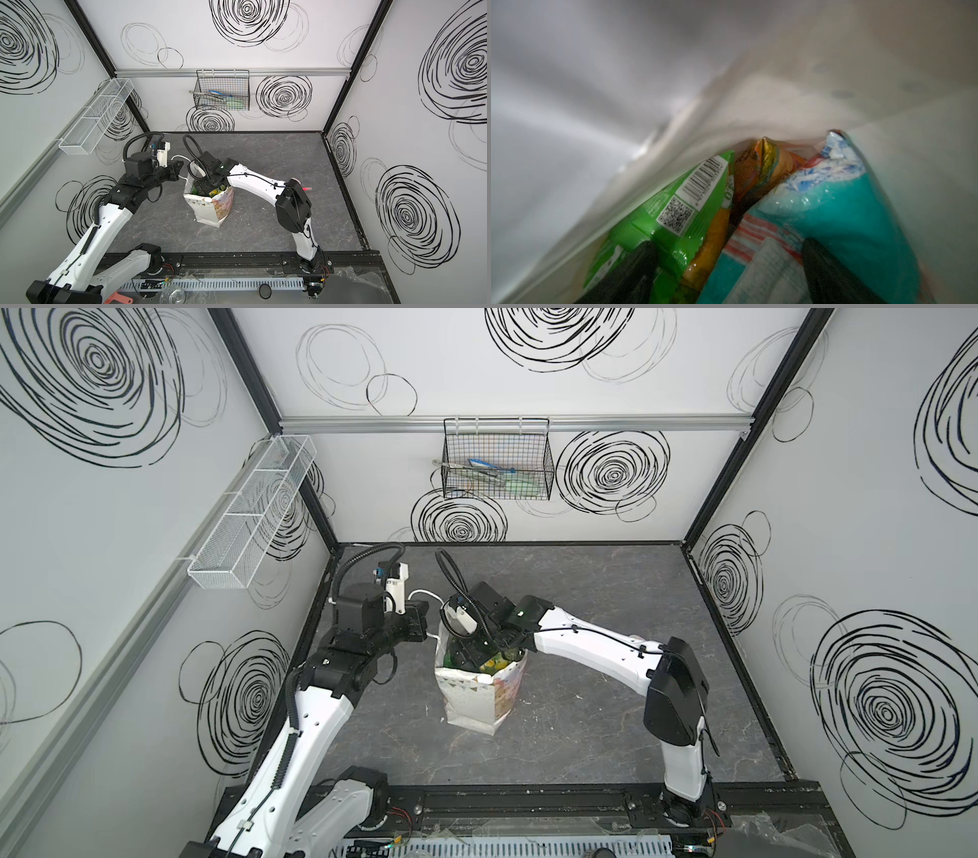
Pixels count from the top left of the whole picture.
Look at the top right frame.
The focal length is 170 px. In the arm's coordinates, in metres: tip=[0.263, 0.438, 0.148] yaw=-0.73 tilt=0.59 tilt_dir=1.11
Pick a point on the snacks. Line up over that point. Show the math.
Snacks: at (765, 163)
Going straight down, the gripper lands at: (727, 247)
Offset right in the image ≈ 0.023 m
Offset up in the image ≈ 0.045 m
Image right, in the arm's axes = (cos(yaw), sin(yaw)) = (cos(-0.73), sin(-0.73)) = (0.745, -0.667)
Image up, in the arm's axes = (-sin(yaw), cos(yaw)) = (0.667, 0.745)
Move = offset right * image right + offset up * image up = 0.023 * (0.745, -0.667) + 0.045 * (0.667, 0.745) = (0.047, 0.018) m
Target = tip + move = (0.263, 0.438) + (0.047, 0.018) = (0.310, 0.456) m
Distance to move = sqrt(0.047^2 + 0.018^2) = 0.050 m
Lined up before the move (within 0.02 m)? 0.050 >= 0.02, so no
